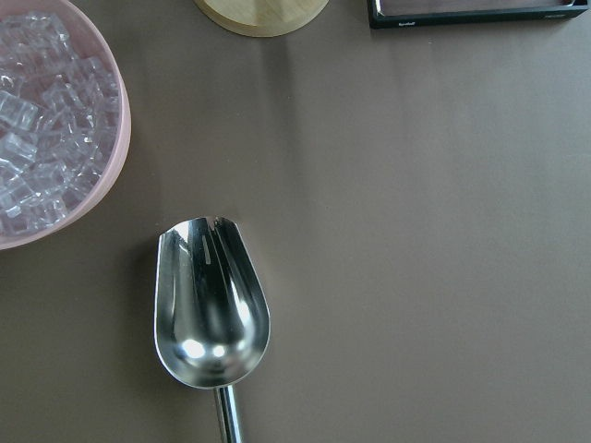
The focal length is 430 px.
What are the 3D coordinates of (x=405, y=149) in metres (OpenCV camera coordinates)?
(0.106, -0.068, 0.413)

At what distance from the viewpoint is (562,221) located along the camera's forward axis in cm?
41.8

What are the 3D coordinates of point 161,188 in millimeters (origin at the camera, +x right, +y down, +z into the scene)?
(-127, -29, 401)

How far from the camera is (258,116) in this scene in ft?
1.338

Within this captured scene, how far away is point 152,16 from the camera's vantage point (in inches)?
16.01

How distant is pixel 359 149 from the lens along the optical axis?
411 millimetres

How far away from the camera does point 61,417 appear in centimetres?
38.8

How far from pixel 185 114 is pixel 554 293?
39.5cm

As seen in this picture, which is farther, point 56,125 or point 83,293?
point 83,293

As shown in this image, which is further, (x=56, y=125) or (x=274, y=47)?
(x=274, y=47)

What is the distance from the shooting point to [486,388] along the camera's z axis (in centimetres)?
40.8

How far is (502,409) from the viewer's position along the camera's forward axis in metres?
0.408

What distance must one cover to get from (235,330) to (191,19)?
0.295m

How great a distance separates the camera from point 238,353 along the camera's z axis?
0.372m

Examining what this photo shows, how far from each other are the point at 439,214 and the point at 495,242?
0.061m

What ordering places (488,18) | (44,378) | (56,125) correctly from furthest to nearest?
(488,18) → (44,378) → (56,125)

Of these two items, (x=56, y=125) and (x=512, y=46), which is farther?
(x=512, y=46)

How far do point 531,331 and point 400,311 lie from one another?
0.427 ft

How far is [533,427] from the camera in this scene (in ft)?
1.340

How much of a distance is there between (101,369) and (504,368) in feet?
1.245

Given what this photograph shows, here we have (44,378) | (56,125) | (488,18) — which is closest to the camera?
(56,125)

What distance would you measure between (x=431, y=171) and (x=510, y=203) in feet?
0.274

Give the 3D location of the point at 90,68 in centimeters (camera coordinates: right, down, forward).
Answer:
(-16.6, -12.2, 34.4)
